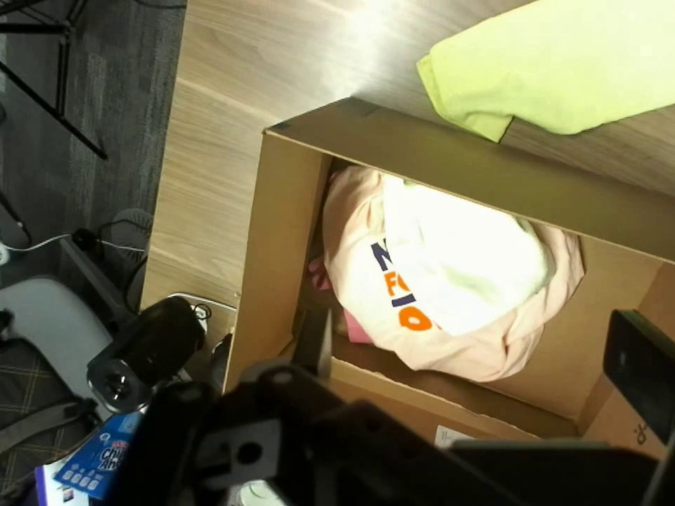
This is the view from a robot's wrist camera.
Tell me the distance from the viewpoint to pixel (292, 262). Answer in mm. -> 662 millimeters
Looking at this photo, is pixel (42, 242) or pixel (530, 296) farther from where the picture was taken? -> pixel (42, 242)
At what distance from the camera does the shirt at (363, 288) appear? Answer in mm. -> 725 millimeters
